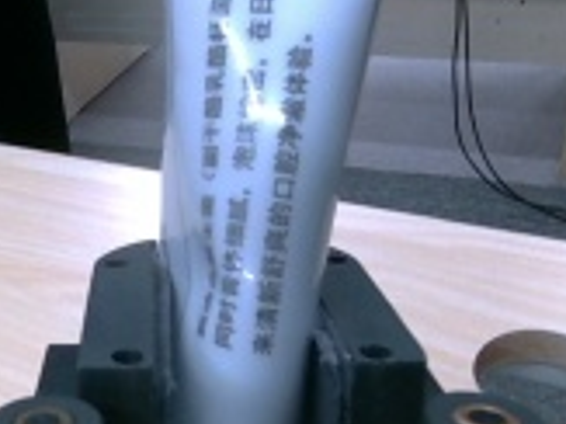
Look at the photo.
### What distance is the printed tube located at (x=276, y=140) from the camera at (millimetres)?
Somewhere near 76 mm.

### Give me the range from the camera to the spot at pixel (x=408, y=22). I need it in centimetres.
Somewhere near 152.2 cm.

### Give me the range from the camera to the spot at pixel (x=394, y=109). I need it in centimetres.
The depth is 166.4 cm.

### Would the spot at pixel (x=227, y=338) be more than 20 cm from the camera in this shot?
no

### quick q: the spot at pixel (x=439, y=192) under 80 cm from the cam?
no

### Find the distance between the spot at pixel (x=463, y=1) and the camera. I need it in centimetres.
143.1 cm, roughly.

